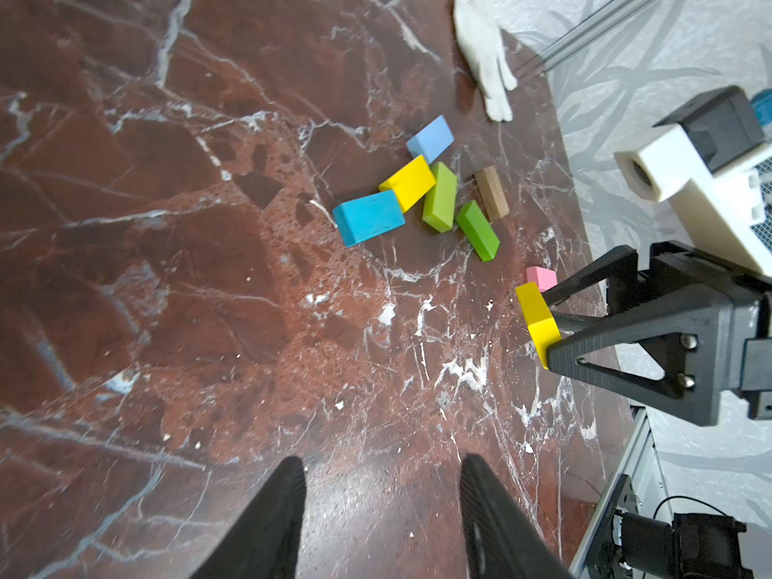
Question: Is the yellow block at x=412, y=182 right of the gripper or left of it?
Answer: right

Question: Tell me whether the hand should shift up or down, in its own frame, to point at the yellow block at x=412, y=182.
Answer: up

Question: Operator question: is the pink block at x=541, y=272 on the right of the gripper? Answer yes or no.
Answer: yes

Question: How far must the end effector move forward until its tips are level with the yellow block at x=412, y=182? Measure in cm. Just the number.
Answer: 24.3

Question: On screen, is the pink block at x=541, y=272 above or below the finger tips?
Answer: above

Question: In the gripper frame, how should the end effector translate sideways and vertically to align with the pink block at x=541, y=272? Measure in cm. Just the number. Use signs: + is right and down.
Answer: (21.6, 9.4)

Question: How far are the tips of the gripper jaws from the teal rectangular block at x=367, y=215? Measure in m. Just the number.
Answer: 0.190

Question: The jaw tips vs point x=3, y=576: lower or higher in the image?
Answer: higher

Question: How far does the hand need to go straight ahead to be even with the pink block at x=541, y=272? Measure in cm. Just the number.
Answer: 34.3

